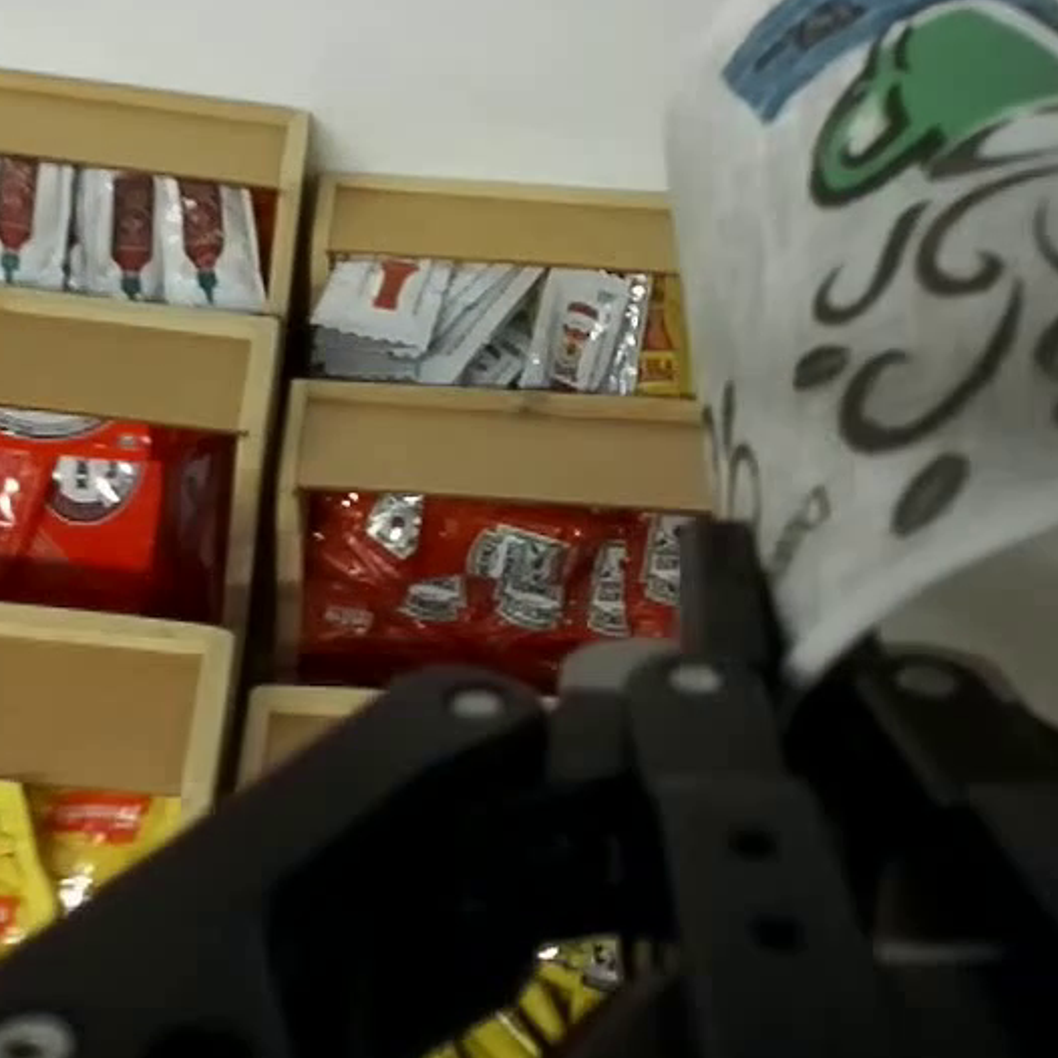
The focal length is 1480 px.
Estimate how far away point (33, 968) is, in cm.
9.2
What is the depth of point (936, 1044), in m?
0.09
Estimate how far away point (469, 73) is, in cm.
56.9
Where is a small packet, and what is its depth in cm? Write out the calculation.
Position in the image: (208, 218)
Opposite edges: (157, 245), (256, 245)
Apparent span = 256 − 157 = 99 px
True span ≈ 3.8 cm
Distance from the camera = focal length × true span ÷ apparent span = 1480 × 3.8 ÷ 99 = 56.8 cm
